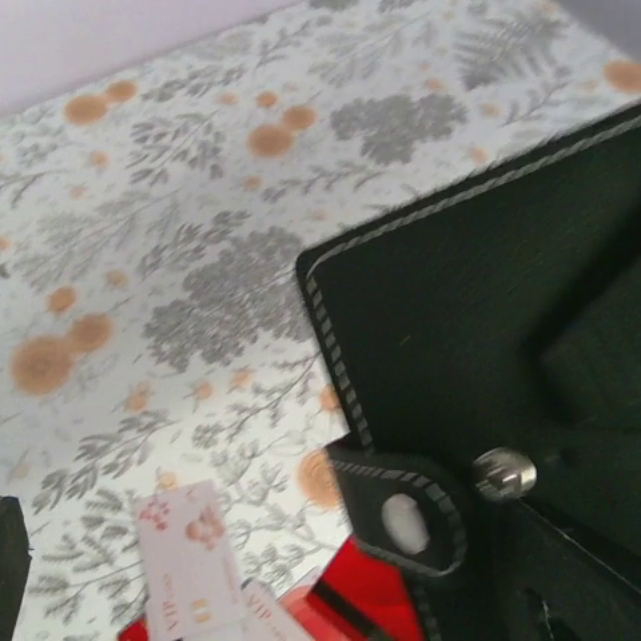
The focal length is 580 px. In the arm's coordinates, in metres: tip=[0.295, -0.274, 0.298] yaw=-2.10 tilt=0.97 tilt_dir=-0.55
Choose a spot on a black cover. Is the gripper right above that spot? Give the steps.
Black cover: pixel (562, 314)
Where the gripper would land: (254, 620)
Offset right in the image ≈ 0.053 m
Offset up in the image ≈ 0.032 m
Image right, in the arm's axes = (cos(yaw), sin(yaw)) = (cos(-2.10), sin(-2.10)) = (-0.505, -0.863)
Image up, in the arm's axes = (-sin(yaw), cos(yaw)) = (0.863, -0.505)
Move = offset right × image right + offset up × image up = 0.053 × (-0.505, -0.863) + 0.032 × (0.863, -0.505) = (0.001, -0.062) m
Goal = tip + move = (0.295, -0.274) + (0.001, -0.062) = (0.296, -0.336) m
Distance to move = √(0.001² + (-0.062)²) = 0.062 m
Lined up (within 0.02 m)? 0.062 ≥ 0.02, so no
